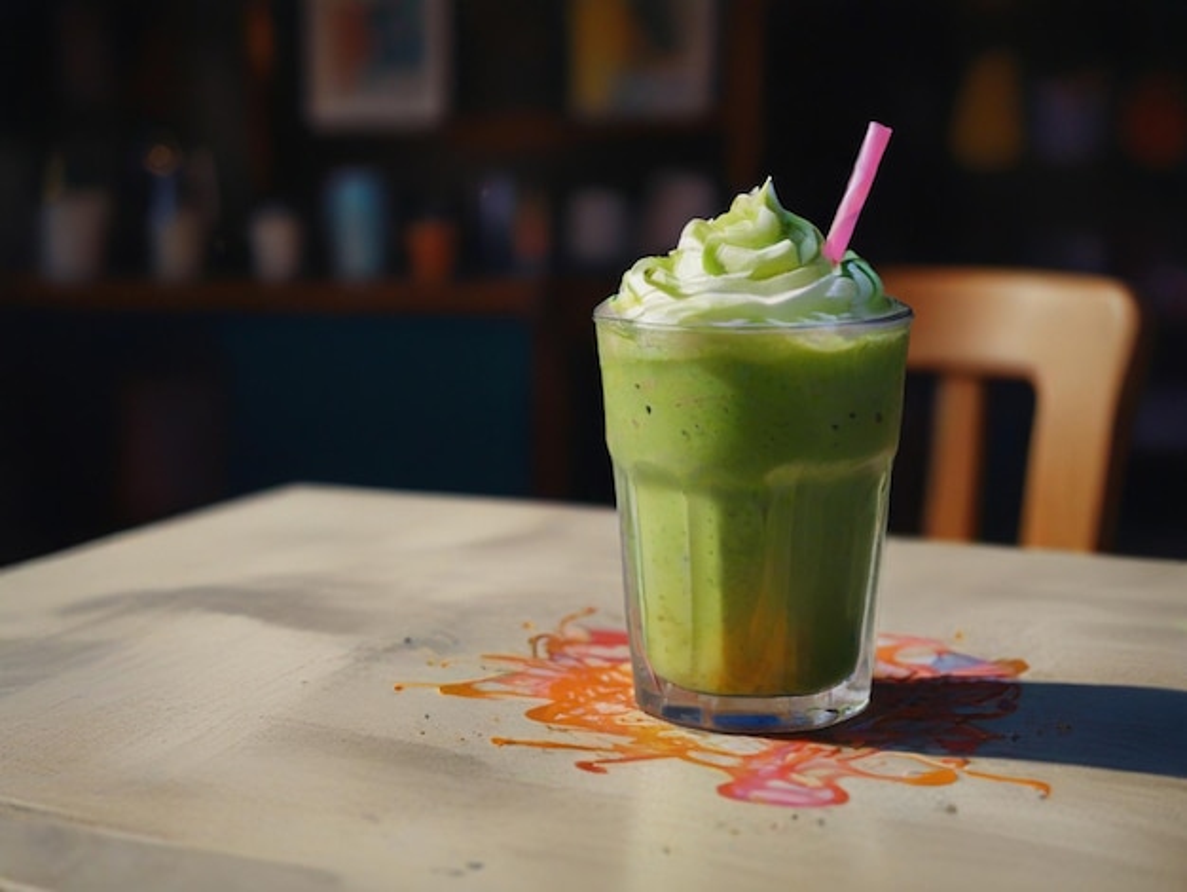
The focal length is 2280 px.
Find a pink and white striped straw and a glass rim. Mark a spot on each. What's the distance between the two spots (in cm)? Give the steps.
Pink and white striped straw: at (856, 192), depth ≈ 67.2 cm
Glass rim: at (768, 325), depth ≈ 65.2 cm
Offset in the image plane ≈ 4.8 cm
Depth offset = 67.2 - 65.2 = 2.0 cm
Straight-line distance = √(offset in the image plane² + depth offset²) = √(4.8² + 2.0²) = 5.2 cm
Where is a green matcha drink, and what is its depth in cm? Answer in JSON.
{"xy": [751, 467], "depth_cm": 66.4}
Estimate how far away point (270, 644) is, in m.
0.74
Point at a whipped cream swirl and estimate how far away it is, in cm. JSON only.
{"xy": [751, 274], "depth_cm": 66.3}
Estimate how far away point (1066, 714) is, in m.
0.67
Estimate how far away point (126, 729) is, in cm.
65.8
